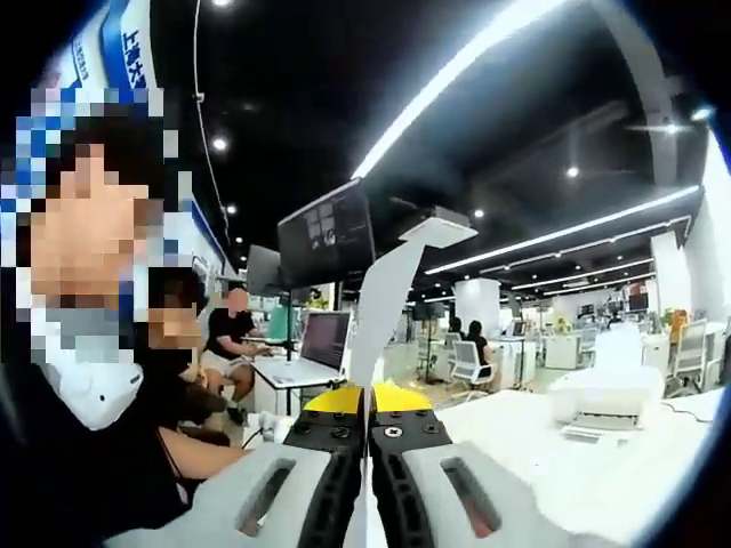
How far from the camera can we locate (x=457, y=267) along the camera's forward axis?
5.418 metres

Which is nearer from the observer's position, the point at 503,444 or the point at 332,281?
the point at 503,444

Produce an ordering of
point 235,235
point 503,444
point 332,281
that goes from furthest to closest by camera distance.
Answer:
point 235,235, point 332,281, point 503,444

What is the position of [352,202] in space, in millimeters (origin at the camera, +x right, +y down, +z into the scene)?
(-49, -268, 826)

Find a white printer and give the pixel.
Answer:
(605, 400)

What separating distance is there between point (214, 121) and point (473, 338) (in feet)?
13.539

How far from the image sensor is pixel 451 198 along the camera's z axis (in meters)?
3.108

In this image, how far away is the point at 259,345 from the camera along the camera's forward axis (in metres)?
1.569

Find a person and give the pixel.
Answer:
[91, 388]

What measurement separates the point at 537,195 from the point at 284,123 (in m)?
3.371

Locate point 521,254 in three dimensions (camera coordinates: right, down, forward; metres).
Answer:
(3.448, -0.533, 4.536)

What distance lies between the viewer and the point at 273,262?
5.768ft

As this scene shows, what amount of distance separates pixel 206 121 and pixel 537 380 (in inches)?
250.46

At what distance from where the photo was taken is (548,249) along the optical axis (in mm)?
4185

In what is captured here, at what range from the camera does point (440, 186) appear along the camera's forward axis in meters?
2.912

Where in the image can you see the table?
[640,480]

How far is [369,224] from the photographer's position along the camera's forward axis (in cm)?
79.8

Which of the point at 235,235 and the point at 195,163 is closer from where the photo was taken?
the point at 195,163

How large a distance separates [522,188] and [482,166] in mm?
778

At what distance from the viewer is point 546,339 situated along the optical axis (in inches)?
169.86
